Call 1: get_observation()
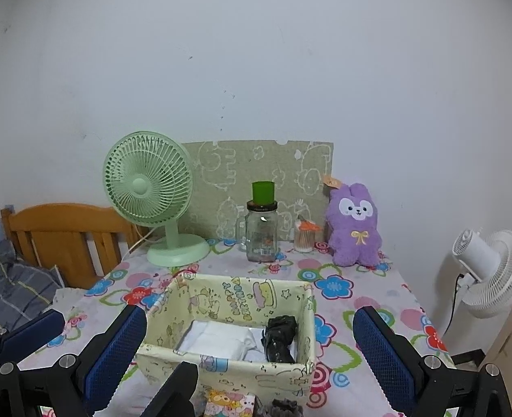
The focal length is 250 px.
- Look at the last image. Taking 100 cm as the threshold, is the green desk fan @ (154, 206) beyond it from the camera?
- no
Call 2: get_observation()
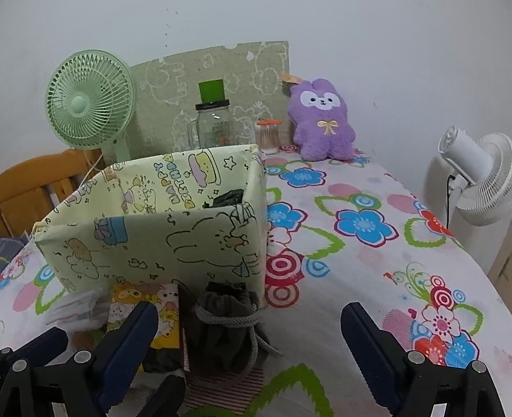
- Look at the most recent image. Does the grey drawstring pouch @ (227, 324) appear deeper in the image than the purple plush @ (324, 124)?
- no
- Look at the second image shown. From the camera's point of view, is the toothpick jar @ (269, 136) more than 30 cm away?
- yes
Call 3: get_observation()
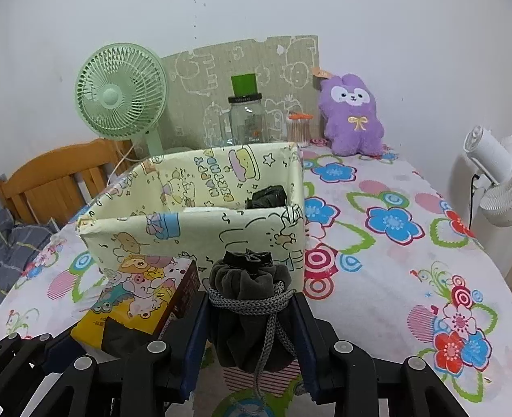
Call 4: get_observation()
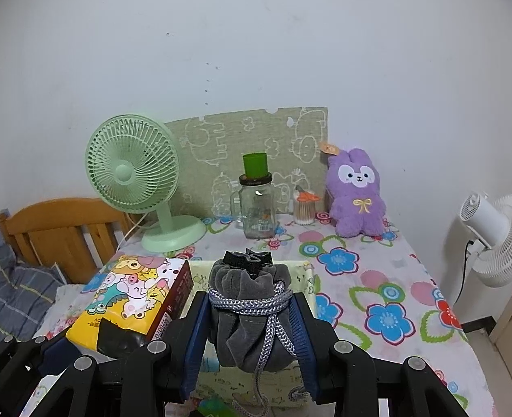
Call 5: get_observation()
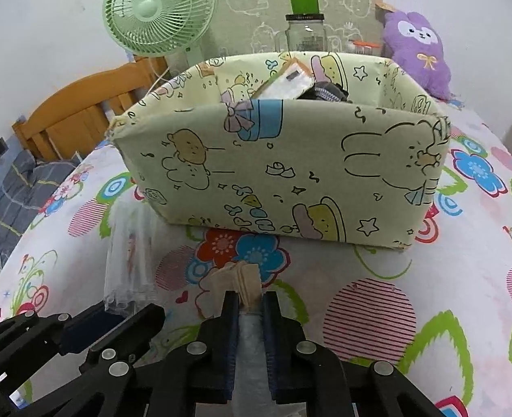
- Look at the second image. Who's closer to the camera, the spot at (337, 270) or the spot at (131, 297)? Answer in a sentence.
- The nearer to the camera, of the spot at (337, 270) and the spot at (131, 297), is the spot at (131, 297).
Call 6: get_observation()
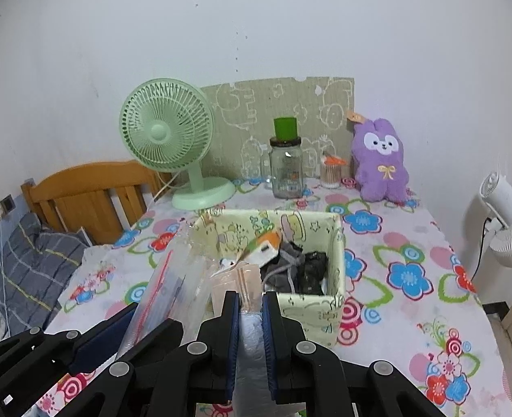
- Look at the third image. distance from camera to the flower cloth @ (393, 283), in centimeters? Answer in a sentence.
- The camera is separated from the flower cloth @ (393, 283) by 20.7 cm.
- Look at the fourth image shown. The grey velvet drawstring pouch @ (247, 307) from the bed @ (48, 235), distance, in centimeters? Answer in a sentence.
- Measured in 3D, the distance from the grey velvet drawstring pouch @ (247, 307) to the bed @ (48, 235) is 107.9 cm.
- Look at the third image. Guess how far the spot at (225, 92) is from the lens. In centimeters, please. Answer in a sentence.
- The range from the camera to the spot at (225, 92) is 60.5 cm.
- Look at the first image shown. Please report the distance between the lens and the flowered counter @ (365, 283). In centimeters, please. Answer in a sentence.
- Judging by eye, the flowered counter @ (365, 283) is 48.9 cm from the camera.
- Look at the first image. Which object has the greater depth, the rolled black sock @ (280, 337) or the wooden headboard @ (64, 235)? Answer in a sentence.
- Out of the rolled black sock @ (280, 337) and the wooden headboard @ (64, 235), the one further from the camera is the wooden headboard.
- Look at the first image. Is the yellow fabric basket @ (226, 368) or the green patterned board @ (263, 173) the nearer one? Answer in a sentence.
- Between the yellow fabric basket @ (226, 368) and the green patterned board @ (263, 173), the lens is nearest to the yellow fabric basket.
